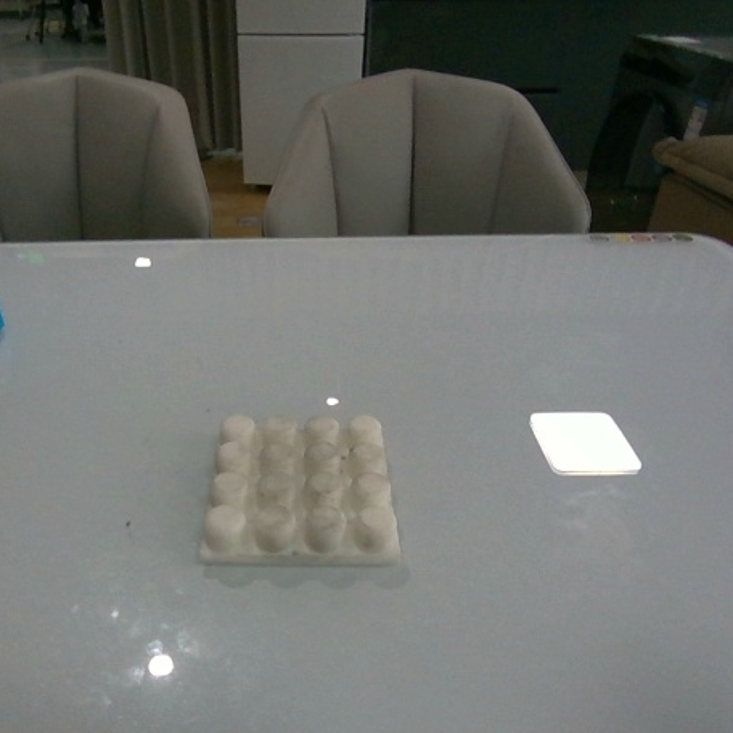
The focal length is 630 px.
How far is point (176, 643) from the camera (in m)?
0.36
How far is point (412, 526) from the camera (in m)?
0.42
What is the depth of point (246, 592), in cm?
39.0
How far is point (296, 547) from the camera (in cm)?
39.6
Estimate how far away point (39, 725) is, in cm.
32.8
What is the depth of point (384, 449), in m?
0.47
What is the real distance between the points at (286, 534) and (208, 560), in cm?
5.4
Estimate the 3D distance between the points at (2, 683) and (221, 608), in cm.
12.6
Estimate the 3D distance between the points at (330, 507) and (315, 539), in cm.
2.5
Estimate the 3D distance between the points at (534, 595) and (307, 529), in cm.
14.6
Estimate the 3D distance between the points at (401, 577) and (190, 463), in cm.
18.2
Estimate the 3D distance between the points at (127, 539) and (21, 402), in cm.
22.8
